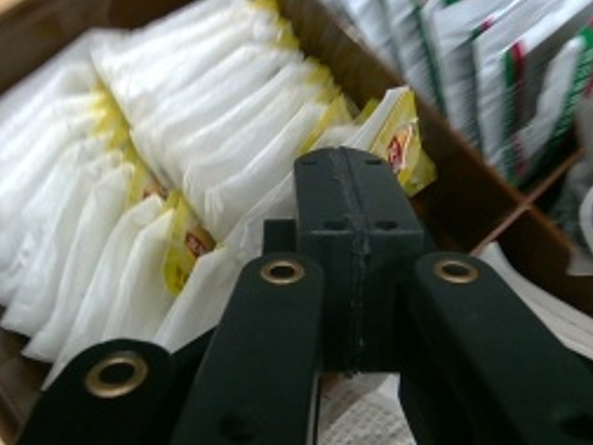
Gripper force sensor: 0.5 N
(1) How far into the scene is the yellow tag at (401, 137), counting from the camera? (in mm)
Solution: I'd say 149 mm.
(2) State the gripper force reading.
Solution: 0.5 N
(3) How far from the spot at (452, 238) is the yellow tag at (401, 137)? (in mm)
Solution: About 42 mm.
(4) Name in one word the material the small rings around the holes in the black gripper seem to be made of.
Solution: Metal
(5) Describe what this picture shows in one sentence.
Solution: A black gripper is holding one of many thin white packets with yellow tags, above a brown divided box that has other packets in a neighbouring compartment.
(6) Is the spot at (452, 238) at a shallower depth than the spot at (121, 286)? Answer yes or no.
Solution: No.
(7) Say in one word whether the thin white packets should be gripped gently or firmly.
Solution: Gently
